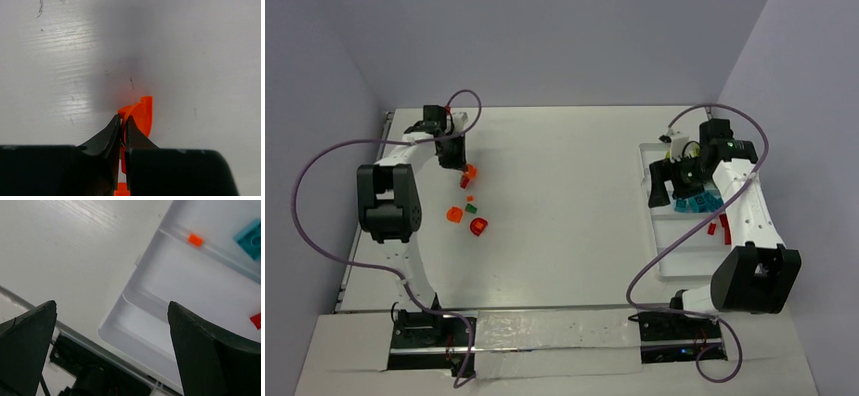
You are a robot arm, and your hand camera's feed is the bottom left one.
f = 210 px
Question: Q: lateral offset of the square teal-blue brick at column 257, row 239 from the end effector's fingertips. [m]
Answer: Right 0.153 m.

Question: if the hand moves 0.2 m straight ahead, does it still fall short of the square teal-blue brick at column 257, row 239
(yes/no)
Answer: No.

